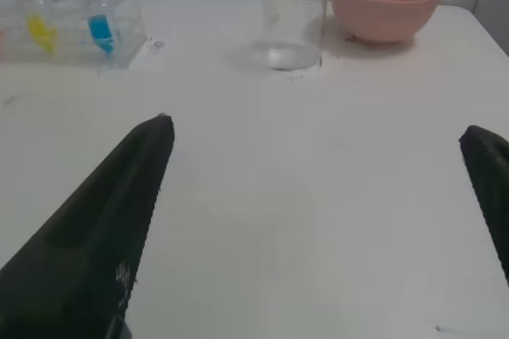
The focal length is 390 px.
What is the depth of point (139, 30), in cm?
51.6
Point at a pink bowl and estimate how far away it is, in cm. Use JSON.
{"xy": [395, 14], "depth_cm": 46.2}
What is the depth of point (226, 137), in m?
0.37
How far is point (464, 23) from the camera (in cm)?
59.5
